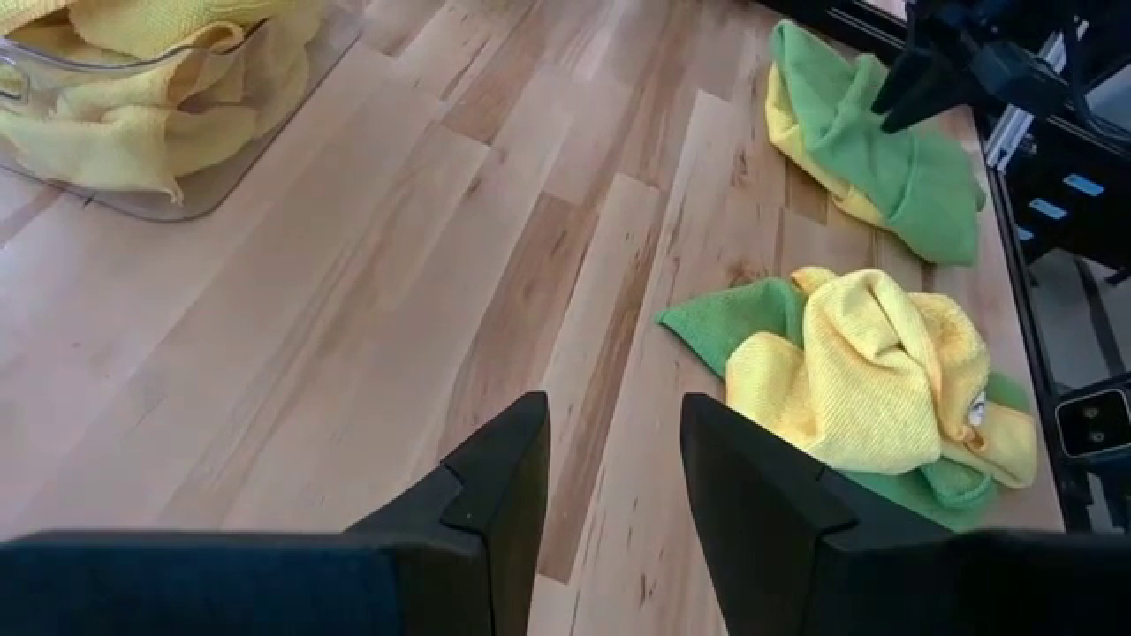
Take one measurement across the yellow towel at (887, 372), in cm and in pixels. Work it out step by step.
Actual size ≈ 15.0 cm
Edge pixels: (733, 356), (984, 383)
Size in pixels = √((984 - 733)² + (383 - 356)²) = 252 px
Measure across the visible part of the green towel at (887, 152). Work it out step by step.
Actual size ≈ 24.7 cm
Edge pixels: (772, 37), (976, 240)
Size in pixels = √((976 - 772)² + (240 - 37)²) = 288 px
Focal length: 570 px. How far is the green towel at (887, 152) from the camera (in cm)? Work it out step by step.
Depth = focal length · actual size / size in pixels = 570 · 24.7 / 288 = 48.9 cm
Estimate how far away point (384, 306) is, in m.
0.32
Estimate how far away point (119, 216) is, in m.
0.30
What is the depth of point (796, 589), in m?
0.06
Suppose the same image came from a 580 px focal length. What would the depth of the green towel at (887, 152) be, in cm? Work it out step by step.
Depth = focal length · actual size / size in pixels = 580 · 24.7 / 288 = 49.7 cm
